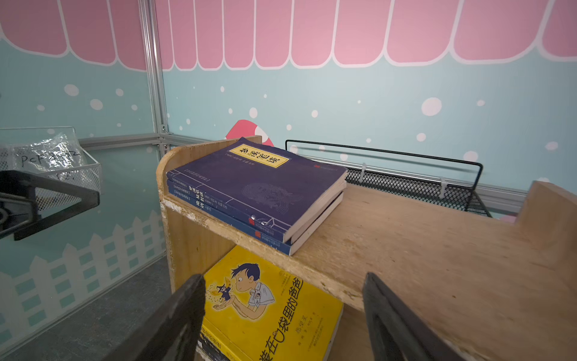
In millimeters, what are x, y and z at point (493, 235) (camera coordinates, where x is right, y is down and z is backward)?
(218, 61, -208)

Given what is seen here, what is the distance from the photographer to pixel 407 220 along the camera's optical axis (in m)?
0.229

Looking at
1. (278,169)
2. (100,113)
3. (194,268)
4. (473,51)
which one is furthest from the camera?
(100,113)

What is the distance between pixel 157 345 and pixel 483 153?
49.9 cm

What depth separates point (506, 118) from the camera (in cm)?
33.5

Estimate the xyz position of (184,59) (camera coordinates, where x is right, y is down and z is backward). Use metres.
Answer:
(-0.313, -0.338, -0.641)

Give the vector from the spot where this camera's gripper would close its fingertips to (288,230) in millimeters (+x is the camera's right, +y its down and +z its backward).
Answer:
(5, -9, -62)

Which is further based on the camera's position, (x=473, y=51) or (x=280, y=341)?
(x=473, y=51)

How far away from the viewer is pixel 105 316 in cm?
54.6

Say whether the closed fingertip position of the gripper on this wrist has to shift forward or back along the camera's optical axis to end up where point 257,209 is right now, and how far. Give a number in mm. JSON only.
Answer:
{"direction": "forward", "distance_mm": 84}

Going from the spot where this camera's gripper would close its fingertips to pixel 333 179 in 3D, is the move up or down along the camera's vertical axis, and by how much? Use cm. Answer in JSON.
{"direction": "up", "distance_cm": 4.4}

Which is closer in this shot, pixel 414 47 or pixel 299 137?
pixel 414 47

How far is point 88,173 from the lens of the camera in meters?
0.478

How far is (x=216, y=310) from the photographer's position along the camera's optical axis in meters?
0.288

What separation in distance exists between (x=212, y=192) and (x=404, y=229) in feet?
0.665

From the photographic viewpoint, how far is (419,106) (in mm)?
390

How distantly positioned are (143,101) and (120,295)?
0.580m

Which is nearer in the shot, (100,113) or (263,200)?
(263,200)

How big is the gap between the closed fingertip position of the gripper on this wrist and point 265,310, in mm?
238

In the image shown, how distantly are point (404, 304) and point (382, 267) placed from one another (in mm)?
99

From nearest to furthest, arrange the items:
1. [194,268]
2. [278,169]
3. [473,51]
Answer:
[278,169] → [194,268] → [473,51]

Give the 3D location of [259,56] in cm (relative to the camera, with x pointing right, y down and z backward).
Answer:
(-6.1, -28.5, -52.8)

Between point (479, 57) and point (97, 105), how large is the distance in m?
0.904

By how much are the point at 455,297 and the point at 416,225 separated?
89 millimetres

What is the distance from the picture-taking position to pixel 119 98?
0.629 metres

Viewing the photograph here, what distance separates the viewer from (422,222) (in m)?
0.225

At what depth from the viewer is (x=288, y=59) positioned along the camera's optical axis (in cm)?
49.5
